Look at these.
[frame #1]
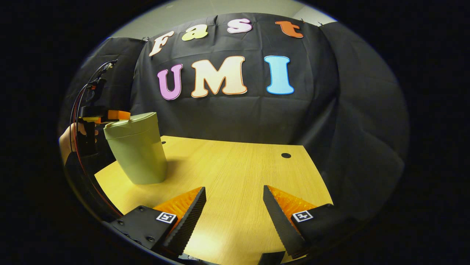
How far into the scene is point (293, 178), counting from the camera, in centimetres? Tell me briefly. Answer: 45.2 centimeters, roughly.
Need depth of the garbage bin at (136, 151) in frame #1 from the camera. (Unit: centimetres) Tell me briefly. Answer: It's roughly 32.3 centimeters from the lens.
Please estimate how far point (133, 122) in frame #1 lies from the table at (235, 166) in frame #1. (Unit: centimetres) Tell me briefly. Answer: Best guess: 50.7 centimeters.
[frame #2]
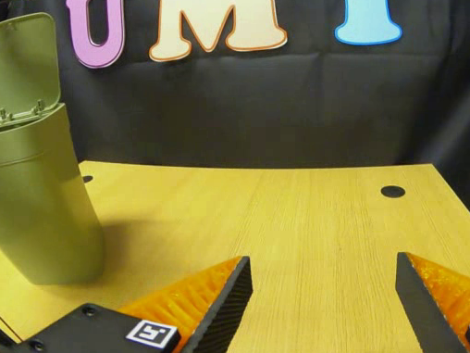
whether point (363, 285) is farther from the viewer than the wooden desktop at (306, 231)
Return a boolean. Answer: false
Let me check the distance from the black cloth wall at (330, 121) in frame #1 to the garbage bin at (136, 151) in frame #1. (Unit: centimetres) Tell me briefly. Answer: The distance is about 115.1 centimeters.
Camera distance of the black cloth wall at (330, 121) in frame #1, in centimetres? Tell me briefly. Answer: It's about 64.5 centimeters away.
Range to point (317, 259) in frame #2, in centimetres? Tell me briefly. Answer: 49.3 centimeters or so.
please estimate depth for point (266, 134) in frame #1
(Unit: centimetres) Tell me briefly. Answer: About 80.0 centimeters.
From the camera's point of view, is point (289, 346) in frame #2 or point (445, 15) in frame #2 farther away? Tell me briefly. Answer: Farther: point (445, 15) in frame #2
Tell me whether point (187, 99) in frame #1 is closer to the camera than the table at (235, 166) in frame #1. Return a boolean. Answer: false
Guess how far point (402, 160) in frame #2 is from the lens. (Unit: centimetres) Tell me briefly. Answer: Roughly 76.6 centimeters from the viewpoint.
